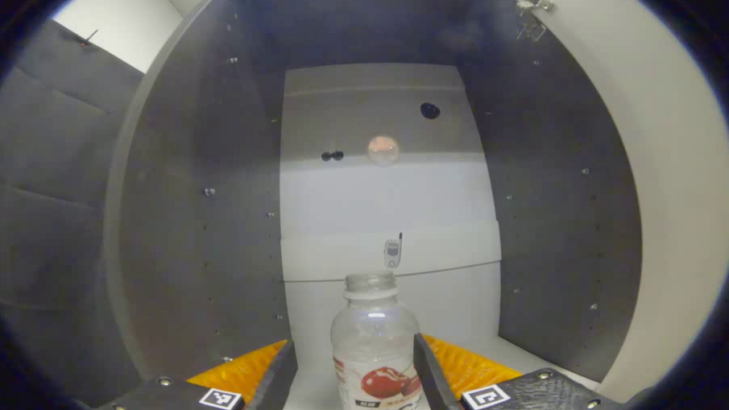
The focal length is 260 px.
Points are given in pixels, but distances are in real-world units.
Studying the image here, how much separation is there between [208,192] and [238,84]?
0.147 m

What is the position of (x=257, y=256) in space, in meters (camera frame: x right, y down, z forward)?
(-0.121, 0.067, 0.268)

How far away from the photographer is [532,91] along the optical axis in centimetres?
24.2

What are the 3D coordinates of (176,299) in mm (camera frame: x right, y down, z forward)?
(-113, 66, 116)

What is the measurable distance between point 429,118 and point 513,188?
197 mm

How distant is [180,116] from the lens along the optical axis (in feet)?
0.432

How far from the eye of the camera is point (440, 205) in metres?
0.398

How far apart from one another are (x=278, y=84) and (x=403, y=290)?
0.441m

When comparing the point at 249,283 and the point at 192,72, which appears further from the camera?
the point at 249,283

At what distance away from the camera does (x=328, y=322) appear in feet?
1.168

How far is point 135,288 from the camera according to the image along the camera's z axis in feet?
0.272

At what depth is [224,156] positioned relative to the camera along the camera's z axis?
0.204 metres

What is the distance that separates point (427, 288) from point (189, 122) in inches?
15.14

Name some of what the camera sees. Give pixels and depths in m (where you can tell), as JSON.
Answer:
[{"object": "cabinet", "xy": [196, 217], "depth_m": 0.154}, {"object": "white shelf", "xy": [308, 409]}, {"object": "bottle", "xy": [378, 362]}]

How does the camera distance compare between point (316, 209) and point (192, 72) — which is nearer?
point (192, 72)

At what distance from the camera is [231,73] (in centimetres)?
20.5

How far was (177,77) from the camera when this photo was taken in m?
0.119
